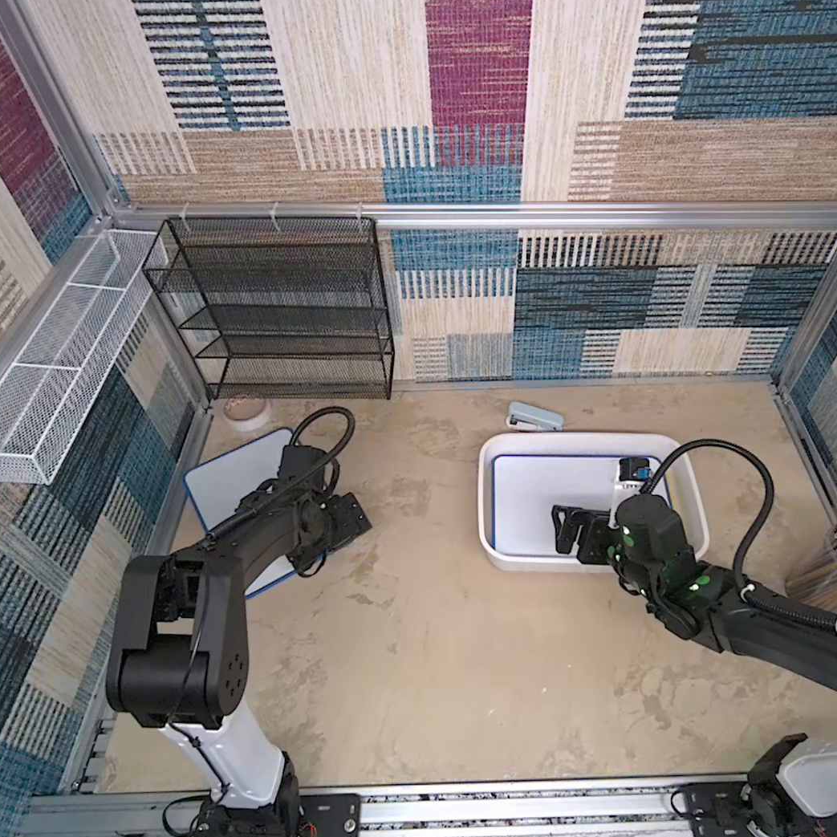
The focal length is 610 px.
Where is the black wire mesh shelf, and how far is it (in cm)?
(266, 307), 111.8 cm
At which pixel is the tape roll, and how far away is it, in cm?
(241, 412), 119.2 cm
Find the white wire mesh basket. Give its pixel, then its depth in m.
(23, 429), 0.716 m
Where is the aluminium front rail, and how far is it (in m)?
(481, 830), 0.758 m
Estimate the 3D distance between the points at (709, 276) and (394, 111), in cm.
61.1
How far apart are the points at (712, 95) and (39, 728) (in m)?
1.24
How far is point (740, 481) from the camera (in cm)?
108.3
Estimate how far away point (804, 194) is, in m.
0.97
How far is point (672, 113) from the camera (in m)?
0.87
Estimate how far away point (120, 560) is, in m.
0.98
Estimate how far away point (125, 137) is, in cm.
87.1
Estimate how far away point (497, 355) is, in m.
1.22
